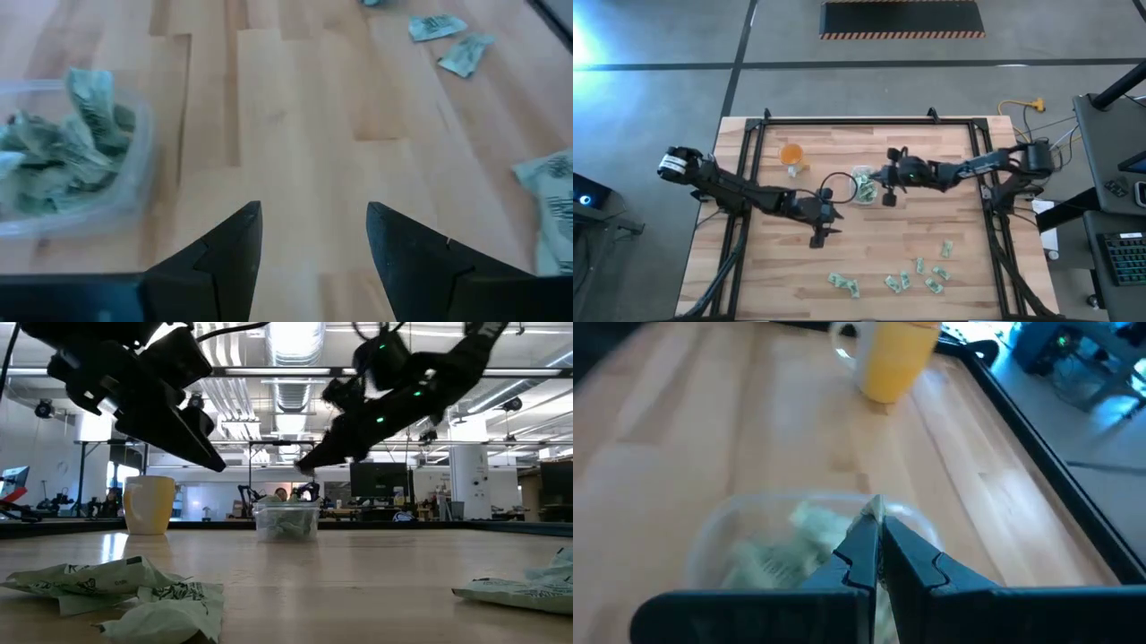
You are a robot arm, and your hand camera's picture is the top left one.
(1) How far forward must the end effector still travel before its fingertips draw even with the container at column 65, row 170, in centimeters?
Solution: 5.6 cm
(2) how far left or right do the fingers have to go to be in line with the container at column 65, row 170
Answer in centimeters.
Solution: left 13.8 cm
